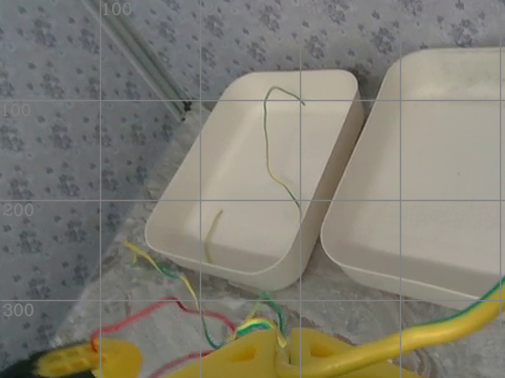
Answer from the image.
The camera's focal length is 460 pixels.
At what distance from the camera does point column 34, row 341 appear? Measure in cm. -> about 80.8 cm
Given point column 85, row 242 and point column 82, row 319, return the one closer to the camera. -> point column 82, row 319
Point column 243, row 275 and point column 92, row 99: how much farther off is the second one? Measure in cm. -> about 26.6 cm
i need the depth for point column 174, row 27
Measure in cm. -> about 84.5 cm
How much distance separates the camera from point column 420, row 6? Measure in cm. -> about 60.9 cm
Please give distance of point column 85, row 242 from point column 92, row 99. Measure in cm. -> about 26.7 cm
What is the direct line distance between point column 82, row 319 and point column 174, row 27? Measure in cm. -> about 53.4 cm
